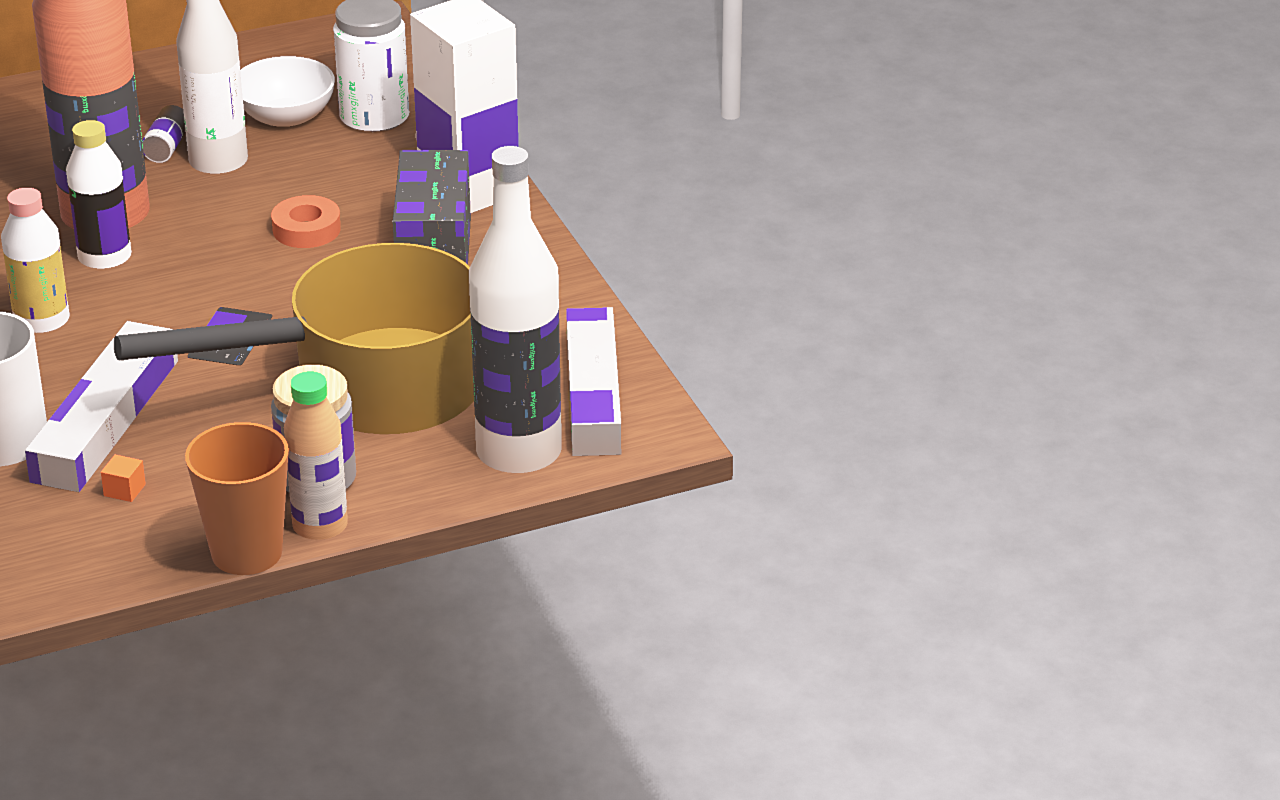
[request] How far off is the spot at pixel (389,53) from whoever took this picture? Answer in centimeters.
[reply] roughly 301 cm
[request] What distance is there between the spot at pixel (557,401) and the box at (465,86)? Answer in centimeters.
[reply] roughly 42 cm
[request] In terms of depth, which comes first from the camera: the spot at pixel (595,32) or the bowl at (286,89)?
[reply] the bowl at (286,89)
